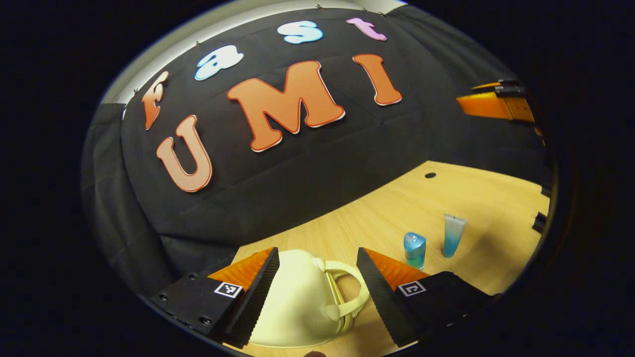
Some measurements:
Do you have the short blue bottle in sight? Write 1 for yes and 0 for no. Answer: 1
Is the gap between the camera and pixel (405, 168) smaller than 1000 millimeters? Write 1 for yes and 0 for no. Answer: 1
